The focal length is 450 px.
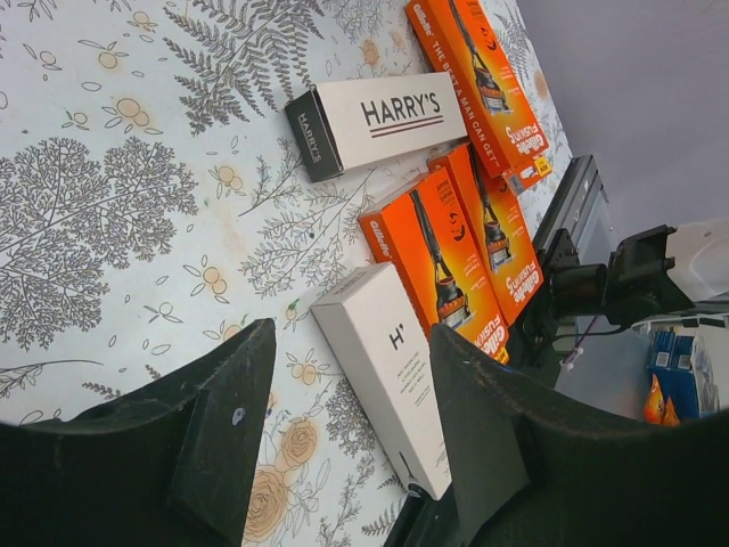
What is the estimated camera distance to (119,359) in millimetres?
214

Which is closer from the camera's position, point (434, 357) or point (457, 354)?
point (457, 354)

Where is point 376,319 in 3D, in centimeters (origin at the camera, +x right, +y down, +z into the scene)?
(1.4, 2.7, 29.0)

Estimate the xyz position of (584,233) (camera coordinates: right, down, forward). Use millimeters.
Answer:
(348, -68, 674)

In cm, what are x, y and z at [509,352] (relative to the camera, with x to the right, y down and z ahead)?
(16.4, 8.0, 47.4)

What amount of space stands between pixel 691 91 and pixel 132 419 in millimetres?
765

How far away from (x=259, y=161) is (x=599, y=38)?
566 millimetres

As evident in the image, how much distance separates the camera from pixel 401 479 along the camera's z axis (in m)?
0.332

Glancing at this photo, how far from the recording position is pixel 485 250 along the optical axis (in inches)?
16.44

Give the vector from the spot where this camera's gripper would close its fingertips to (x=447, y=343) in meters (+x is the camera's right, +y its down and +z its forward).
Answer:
(0.027, 0.000, -0.026)

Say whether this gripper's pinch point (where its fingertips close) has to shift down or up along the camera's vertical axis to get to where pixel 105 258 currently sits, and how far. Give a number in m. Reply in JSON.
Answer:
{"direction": "up", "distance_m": 0.027}

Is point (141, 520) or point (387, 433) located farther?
point (387, 433)

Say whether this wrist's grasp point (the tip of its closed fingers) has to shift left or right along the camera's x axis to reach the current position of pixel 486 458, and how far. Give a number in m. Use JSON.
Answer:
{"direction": "right", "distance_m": 0.027}

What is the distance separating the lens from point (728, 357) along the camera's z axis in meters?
1.268

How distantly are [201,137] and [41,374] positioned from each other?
0.476ft

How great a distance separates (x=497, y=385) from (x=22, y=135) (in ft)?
0.727

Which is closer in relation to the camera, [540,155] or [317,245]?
[317,245]

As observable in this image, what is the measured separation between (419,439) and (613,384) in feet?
1.764

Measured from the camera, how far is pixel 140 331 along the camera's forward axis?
22.2 cm

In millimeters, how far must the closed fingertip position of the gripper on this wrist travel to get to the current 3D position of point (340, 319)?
132

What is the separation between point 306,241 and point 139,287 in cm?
11.2

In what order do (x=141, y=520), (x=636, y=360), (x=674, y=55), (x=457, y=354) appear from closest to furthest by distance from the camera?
(x=141, y=520) < (x=457, y=354) < (x=674, y=55) < (x=636, y=360)

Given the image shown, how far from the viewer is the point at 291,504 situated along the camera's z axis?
27.2 centimetres

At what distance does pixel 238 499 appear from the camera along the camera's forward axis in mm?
106

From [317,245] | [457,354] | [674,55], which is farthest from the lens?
[674,55]

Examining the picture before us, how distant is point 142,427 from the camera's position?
0.203ft

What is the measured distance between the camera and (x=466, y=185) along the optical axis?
0.406 metres
